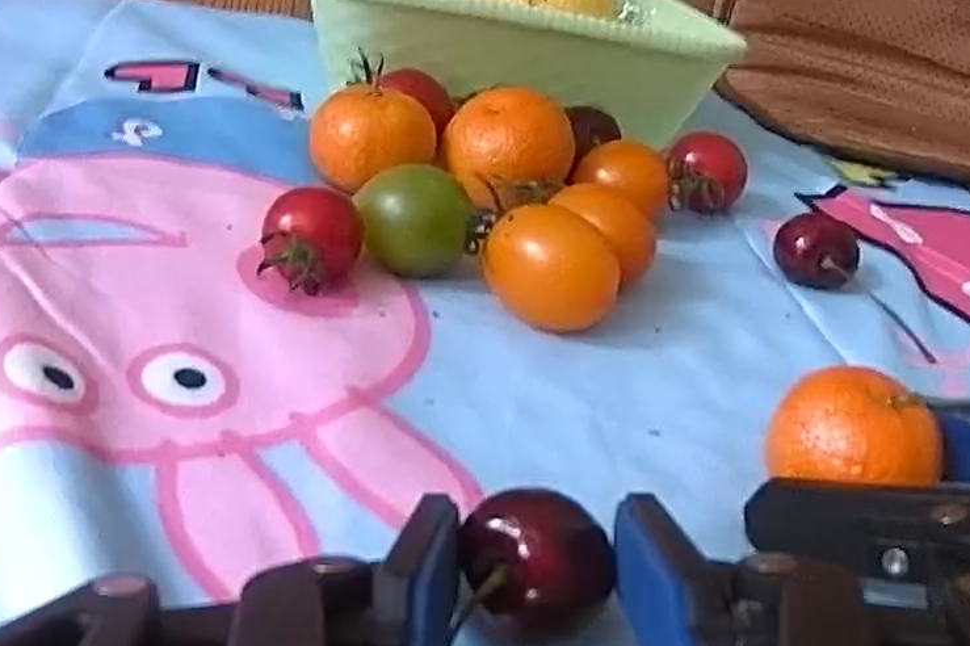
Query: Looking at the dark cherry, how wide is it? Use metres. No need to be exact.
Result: 0.02 meters
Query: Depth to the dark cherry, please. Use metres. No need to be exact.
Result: 0.15 meters
